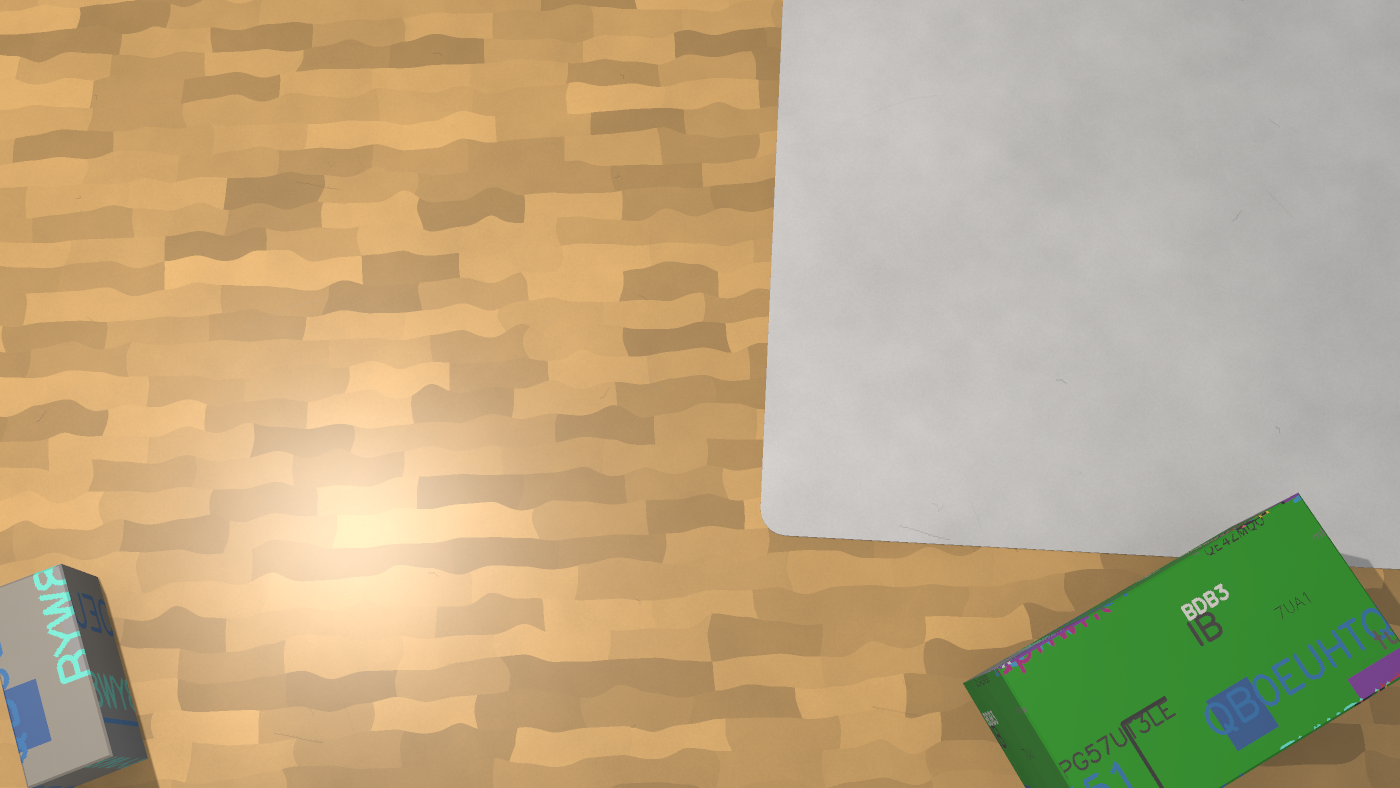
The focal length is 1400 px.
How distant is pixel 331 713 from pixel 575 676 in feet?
0.31

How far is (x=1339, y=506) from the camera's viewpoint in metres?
0.56

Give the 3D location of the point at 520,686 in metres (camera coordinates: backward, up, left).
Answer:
(-0.540, -0.113, 0.069)

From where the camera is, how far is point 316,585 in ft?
1.81

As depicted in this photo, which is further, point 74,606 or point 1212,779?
point 74,606

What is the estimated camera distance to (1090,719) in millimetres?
471

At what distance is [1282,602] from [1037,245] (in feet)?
0.60

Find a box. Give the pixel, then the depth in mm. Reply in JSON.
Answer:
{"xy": [65, 680], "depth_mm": 507}

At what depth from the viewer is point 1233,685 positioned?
0.47m

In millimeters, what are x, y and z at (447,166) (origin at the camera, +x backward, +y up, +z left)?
(-600, 97, 108)

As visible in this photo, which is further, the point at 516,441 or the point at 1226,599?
the point at 516,441

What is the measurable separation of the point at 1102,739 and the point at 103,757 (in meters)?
0.35

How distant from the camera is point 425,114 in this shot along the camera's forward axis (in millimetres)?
607

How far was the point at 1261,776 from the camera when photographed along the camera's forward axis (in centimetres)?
53.1

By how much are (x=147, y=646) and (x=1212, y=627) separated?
395mm

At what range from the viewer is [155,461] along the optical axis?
0.56m

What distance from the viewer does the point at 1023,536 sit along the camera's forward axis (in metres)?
0.56
